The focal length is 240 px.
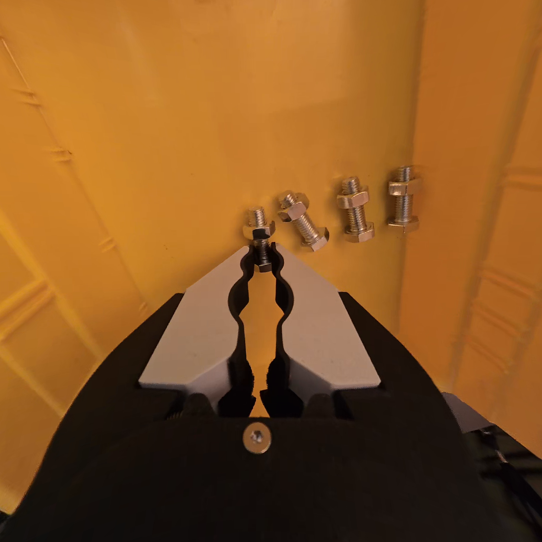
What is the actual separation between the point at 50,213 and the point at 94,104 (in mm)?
55

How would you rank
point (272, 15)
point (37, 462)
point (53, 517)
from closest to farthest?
point (53, 517) → point (37, 462) → point (272, 15)

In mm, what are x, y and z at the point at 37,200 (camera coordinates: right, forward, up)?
(-96, 97, 29)

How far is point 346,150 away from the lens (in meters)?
0.139

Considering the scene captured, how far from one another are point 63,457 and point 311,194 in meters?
0.146

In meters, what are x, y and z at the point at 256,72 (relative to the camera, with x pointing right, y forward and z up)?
(-0.007, 0.115, 0.095)

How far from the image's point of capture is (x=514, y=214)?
0.348 feet

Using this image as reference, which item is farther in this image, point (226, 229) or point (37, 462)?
point (226, 229)

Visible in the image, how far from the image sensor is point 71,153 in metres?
0.117

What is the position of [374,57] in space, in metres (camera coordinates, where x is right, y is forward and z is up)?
(0.051, 0.122, 0.106)

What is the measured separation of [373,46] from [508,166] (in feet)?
0.275

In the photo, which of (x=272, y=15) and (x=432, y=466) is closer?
(x=432, y=466)

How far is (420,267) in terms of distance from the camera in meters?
0.166

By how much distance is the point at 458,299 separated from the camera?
0.474ft

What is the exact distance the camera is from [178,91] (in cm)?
11.3

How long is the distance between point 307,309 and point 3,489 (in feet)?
0.355

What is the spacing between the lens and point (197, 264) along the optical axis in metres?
0.155

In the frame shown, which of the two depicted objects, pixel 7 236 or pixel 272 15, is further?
pixel 272 15

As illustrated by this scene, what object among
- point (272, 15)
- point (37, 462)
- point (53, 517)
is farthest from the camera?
point (272, 15)

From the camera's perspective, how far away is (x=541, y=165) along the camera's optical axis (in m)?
0.093

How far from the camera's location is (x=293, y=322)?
0.083m

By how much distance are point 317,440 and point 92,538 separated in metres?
0.040

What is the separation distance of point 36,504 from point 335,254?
0.530ft
